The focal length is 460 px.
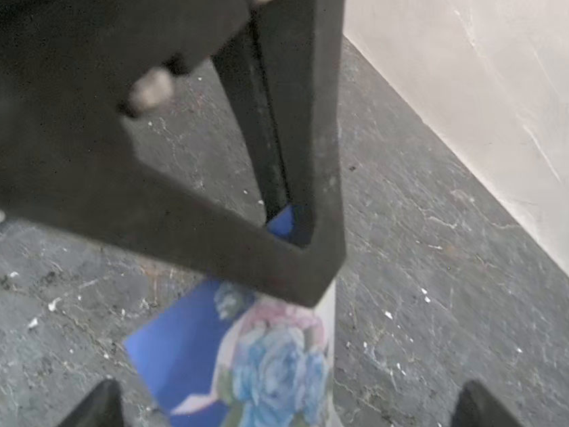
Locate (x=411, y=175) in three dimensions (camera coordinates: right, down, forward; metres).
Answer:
(0.141, -0.042, 0.505)

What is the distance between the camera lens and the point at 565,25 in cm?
46.8

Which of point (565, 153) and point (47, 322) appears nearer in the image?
point (47, 322)

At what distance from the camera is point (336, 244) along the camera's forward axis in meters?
0.101

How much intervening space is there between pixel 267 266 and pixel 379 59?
58.2 centimetres

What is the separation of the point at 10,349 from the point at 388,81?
52.0 cm

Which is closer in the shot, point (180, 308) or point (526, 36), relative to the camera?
point (180, 308)

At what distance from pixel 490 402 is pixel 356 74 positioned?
513 millimetres

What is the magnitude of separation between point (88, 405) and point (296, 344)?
42 millimetres

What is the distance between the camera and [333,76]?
3.01 inches

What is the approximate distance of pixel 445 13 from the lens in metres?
0.534

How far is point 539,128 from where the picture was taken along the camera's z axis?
52.9cm

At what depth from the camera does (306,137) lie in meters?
0.081

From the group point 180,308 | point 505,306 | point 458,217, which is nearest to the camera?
point 180,308

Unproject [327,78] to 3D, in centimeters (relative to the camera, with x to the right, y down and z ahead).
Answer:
(0.7, -2.2, 7.5)

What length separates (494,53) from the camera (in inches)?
20.57

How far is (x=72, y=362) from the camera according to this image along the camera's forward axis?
10.77 inches

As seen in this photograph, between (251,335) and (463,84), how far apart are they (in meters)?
0.547

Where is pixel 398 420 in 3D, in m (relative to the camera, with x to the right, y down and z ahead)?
(0.083, 0.137, 0.353)

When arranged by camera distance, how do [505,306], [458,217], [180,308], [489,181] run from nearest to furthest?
[180,308] < [505,306] < [458,217] < [489,181]

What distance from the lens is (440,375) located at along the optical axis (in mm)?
391
